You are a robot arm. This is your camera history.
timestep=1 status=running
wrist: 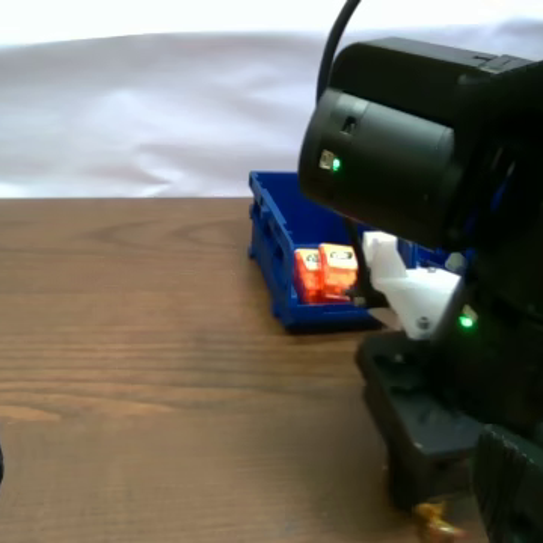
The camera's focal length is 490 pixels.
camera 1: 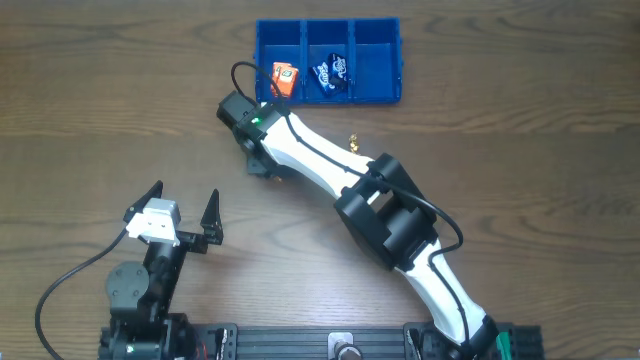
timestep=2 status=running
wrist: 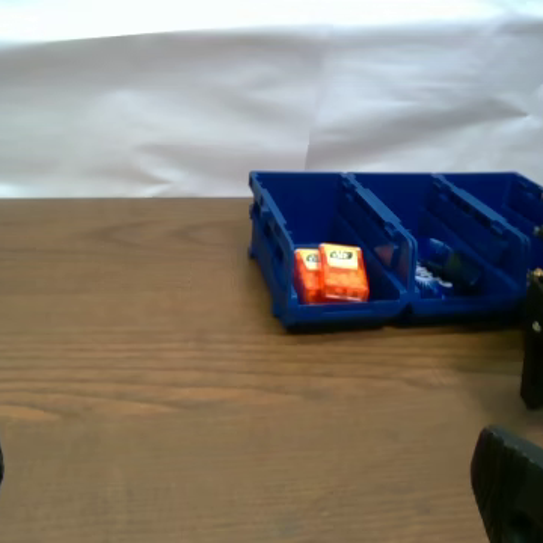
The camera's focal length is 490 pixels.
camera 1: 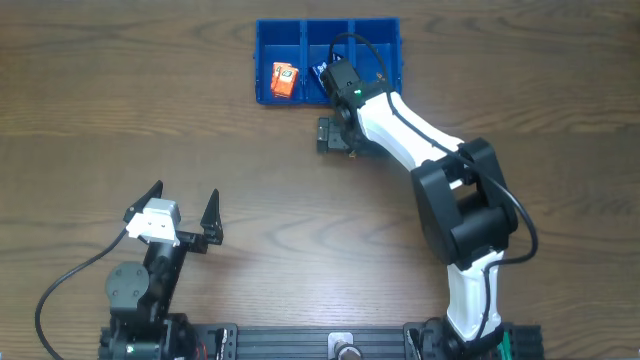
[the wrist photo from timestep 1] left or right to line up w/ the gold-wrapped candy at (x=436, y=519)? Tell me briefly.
Right for the gold-wrapped candy at (x=436, y=519).
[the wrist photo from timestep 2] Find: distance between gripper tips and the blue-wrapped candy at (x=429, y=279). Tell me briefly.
Estimated at 389 mm.
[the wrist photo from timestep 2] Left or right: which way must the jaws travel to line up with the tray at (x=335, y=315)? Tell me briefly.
Hmm, right.
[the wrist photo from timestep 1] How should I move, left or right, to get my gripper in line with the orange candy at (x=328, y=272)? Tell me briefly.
Right, judging by the image.
